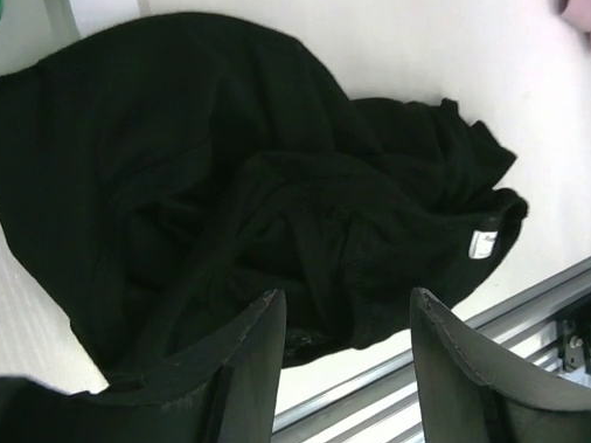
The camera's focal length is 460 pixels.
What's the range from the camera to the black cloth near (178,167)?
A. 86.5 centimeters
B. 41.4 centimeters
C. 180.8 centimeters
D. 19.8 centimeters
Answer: D
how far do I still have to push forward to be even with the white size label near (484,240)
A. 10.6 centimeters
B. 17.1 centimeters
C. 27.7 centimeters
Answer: A
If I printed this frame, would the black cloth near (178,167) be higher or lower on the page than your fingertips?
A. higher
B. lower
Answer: A
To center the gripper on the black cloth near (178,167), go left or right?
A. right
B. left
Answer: B
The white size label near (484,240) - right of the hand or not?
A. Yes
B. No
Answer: A
